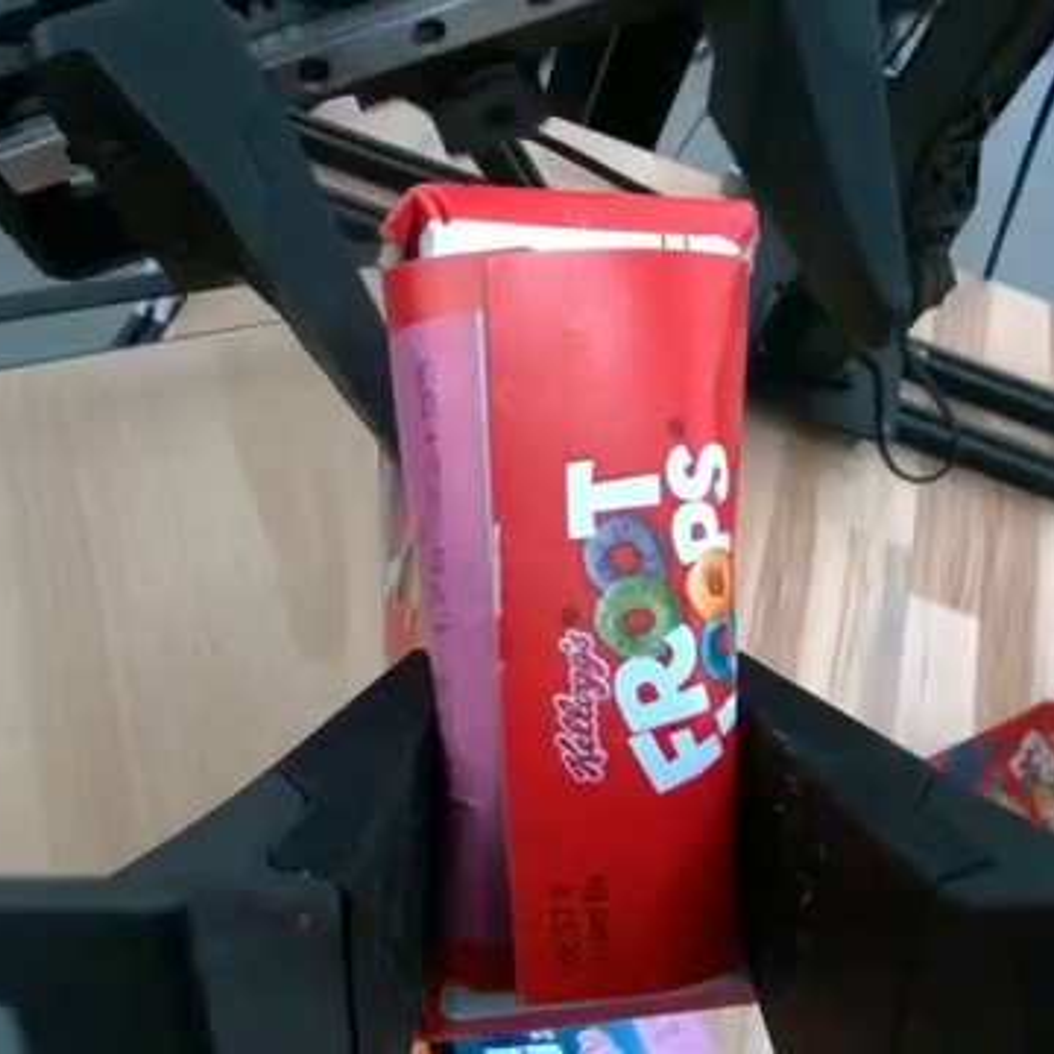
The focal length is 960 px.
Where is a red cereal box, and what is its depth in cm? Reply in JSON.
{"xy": [589, 587], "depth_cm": 8.0}
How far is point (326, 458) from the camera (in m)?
0.347
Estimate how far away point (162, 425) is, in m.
0.340
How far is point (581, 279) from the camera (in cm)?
7.8
